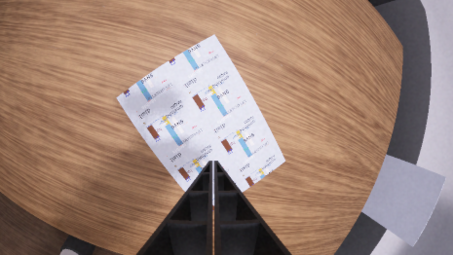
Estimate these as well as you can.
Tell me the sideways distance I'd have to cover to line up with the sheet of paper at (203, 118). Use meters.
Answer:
0.018 meters to the left
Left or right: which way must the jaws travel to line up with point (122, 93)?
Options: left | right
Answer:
left
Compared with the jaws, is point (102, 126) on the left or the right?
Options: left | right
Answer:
left
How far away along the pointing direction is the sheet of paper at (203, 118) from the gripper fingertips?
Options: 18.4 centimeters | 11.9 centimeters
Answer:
18.4 centimeters
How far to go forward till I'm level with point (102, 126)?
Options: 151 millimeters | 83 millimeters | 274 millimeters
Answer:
151 millimeters
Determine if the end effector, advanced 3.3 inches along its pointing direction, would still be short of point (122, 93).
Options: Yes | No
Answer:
Yes
